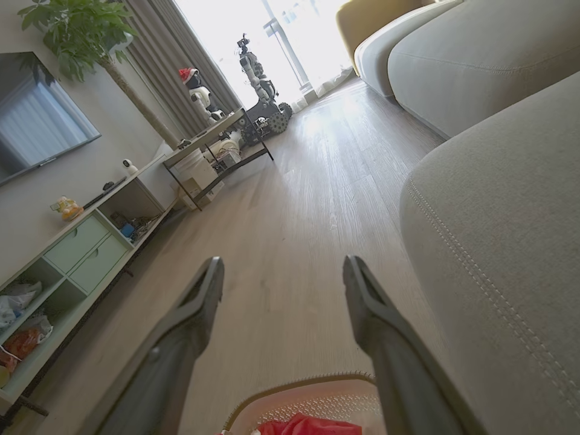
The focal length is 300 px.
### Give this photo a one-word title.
Lounge

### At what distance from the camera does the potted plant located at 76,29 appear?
2658 millimetres.

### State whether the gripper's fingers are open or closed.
The gripper's fingers are open.

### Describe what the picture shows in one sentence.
A tilted view past two dark gripper fingers shows a living room with a light sofa on the right, a wood-look floor, a low cabinet under a wall-mounted screen on the left, a tall leafy plant, and a robotic machine near a bright window.

